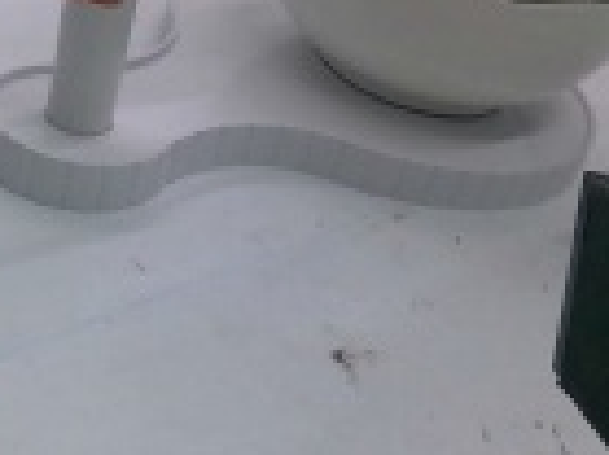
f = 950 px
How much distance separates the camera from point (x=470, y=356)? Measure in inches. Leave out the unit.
10.4
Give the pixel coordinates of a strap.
Not in view
